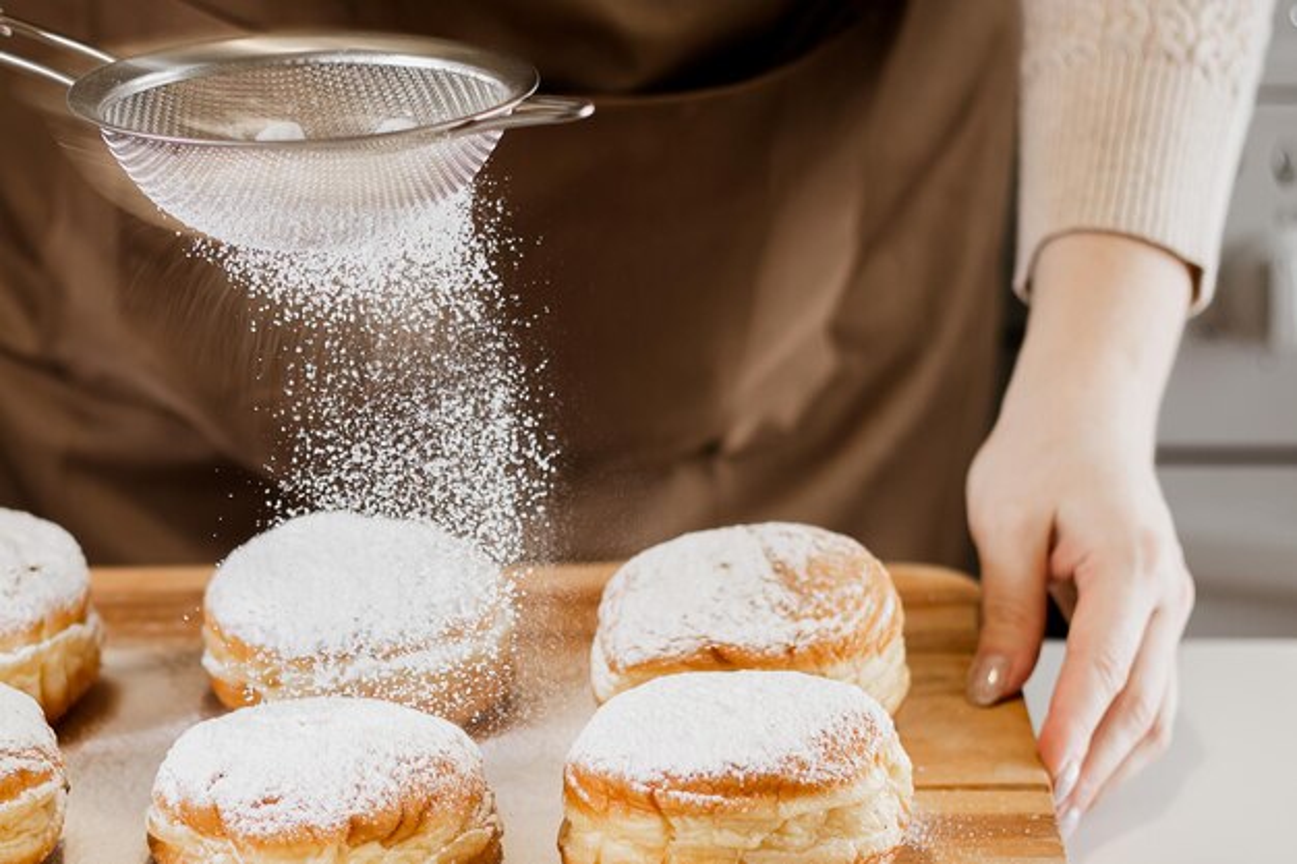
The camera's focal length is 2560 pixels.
Query: Along its longest axis, how long is the golden brown donut seen at (x=753, y=610) in cm? Number only.
Result: 9.3
Query: If you measured the sieve metal rim seen at (x=297, y=50) with a tape, what would you get along its longest side in cm? Number only.
Result: 12.7
Query: How far from the camera would you say the golden brown donut seen at (x=753, y=610) is in cm? Number only.
Result: 77.7
